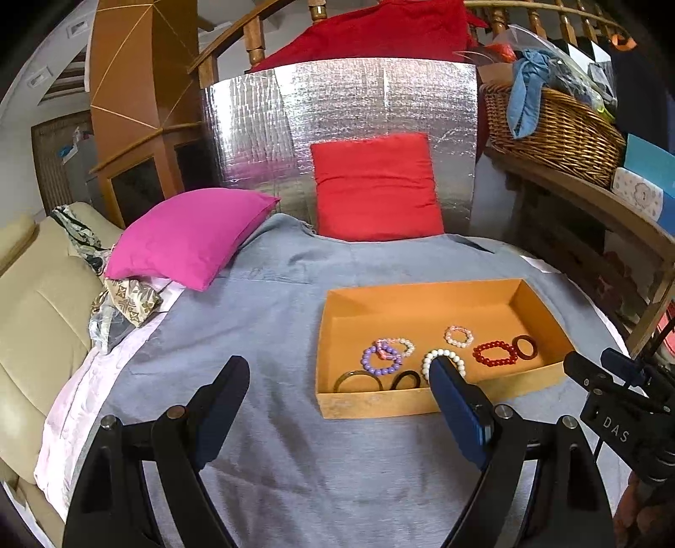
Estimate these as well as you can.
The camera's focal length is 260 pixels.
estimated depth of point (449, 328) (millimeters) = 397
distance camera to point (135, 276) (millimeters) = 538
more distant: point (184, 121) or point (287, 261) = point (184, 121)
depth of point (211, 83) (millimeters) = 670
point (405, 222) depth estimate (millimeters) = 743
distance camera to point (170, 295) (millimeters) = 563
